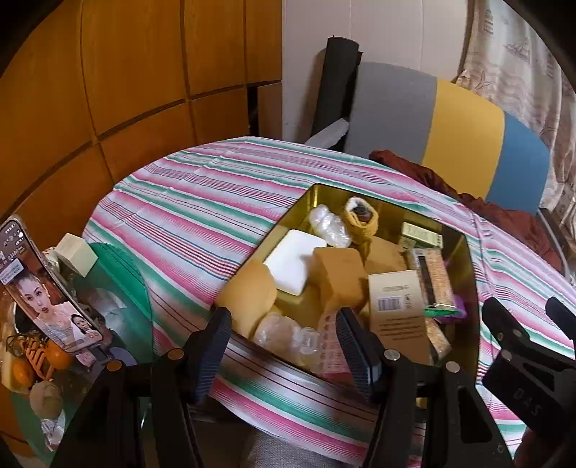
Which is the far one, pixel (270, 407) or the gold tray at pixel (413, 216)?
gold tray at pixel (413, 216)

If I'm looking through this camera, how far away is the white barcoded box at pixel (396, 299)? Measure in centimeters. Number only.
18

The brown box at pixel (338, 274) is how far from the camera? Measure in centimeters. Number only.
22

Would the yellow knit pouch at pixel (362, 220) be more than 20cm from the camera in this shot? Write 1 for yes and 0 for no.
1

Give me the range from the camera to pixel (345, 323). Measure in centimeters. Number only.
10

Which is farther from the spot the photo was taken from, pixel (310, 104) or pixel (430, 263)?
pixel (310, 104)

I want to know how far pixel (252, 315) is from the camera. Measure in centimeters. Number only.
20

Tell me the distance between the camera and pixel (451, 138). Measure in centimeters. Number only.
66

